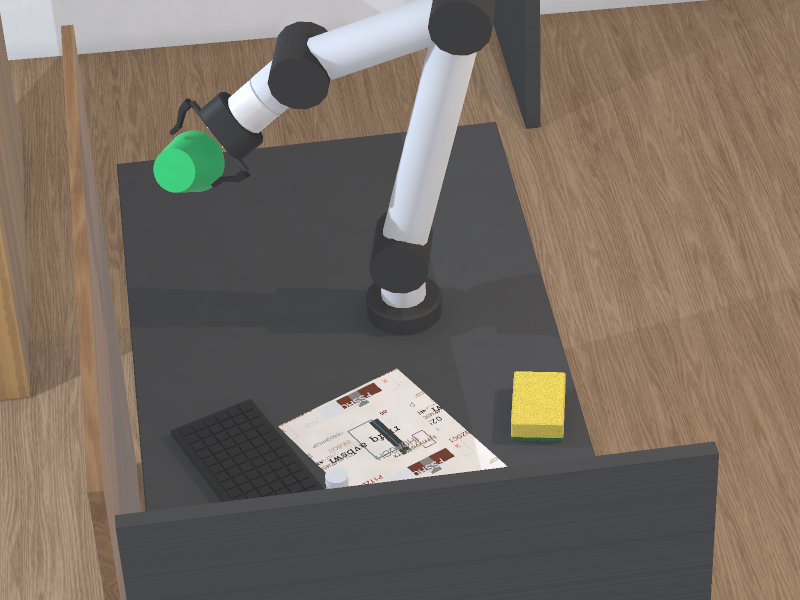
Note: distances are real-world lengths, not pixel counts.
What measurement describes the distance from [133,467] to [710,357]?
1.133 m

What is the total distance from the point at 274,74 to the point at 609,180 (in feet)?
5.804

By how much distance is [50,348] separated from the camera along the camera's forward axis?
478.5 cm

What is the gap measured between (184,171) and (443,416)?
51.4cm

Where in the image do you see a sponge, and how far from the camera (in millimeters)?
(538, 406), 3517 millimeters

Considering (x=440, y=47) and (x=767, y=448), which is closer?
(x=440, y=47)

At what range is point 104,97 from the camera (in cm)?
545.7

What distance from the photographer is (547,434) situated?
11.481ft

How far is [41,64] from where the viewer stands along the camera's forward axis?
18.277ft

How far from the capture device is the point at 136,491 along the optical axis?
14.211 feet

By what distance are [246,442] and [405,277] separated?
0.355 m

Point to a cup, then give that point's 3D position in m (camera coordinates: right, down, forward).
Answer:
(189, 163), at (-0.303, -0.197, 3.556)

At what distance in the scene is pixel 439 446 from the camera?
3510 millimetres

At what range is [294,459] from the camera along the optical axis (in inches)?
136.82

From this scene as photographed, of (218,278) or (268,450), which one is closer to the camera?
(268,450)

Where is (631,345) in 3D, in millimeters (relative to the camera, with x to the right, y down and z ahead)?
(443, 87, 4724)

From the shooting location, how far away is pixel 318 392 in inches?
142.19

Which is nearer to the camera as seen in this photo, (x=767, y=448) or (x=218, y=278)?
(x=218, y=278)

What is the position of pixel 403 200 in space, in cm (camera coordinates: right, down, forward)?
(0.5, -14.4, 358.0)
